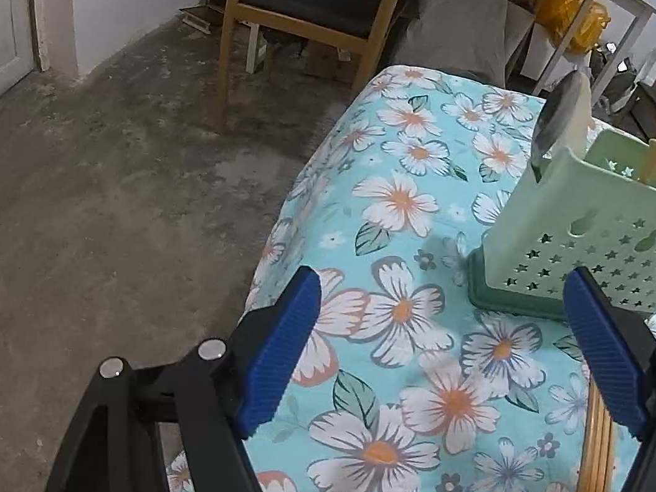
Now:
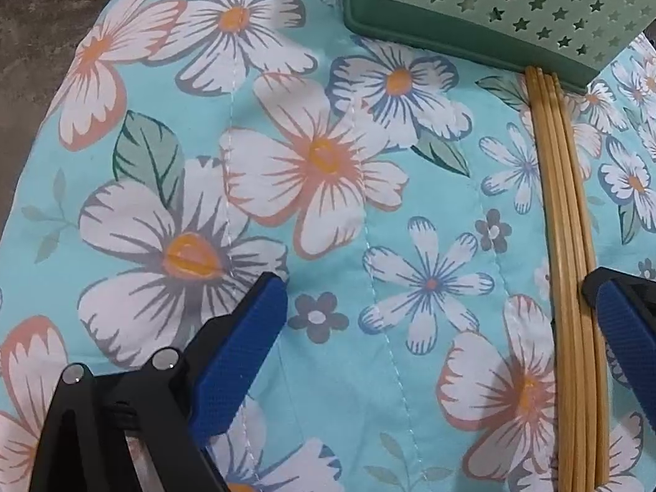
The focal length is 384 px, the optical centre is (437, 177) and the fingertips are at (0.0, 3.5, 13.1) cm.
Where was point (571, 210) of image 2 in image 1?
[603, 433]
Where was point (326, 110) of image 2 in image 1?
[458, 374]
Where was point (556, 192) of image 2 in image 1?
[594, 419]
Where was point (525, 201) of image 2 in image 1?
[572, 426]
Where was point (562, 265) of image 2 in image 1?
[588, 466]
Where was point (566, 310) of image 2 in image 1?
out of view
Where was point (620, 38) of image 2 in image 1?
out of view
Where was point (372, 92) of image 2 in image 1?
[485, 359]
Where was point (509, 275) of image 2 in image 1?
[553, 470]
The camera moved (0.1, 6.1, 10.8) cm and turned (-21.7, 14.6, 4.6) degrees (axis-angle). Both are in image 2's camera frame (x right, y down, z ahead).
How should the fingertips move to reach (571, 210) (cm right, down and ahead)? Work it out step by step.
Match in image 1: (603, 433)
Lens distortion: too large to triangulate
Depth ≈ 18.1 cm
Right of the camera ≈ 6.6 cm
Down from the camera ≈ 1.6 cm
Offset = (right, down, depth) - fingertips = (6.6, 1.6, 18.1) - (0.0, 3.5, 13.1) = (6.6, -1.9, 5.0) cm
Is that point where the fingertips would close? no
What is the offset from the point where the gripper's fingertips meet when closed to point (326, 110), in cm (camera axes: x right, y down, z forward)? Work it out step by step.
Match in image 1: (458, 374)
Lens distortion: too large to triangulate
Depth ≈ 13.8 cm
Right of the camera ≈ -4.2 cm
Down from the camera ≈ -2.5 cm
Offset = (right, down, depth) - fingertips = (-4.2, -2.5, 13.8) - (0.0, 3.5, 13.1) = (-4.2, -6.0, 0.7) cm
Is that point where the fingertips would close? no
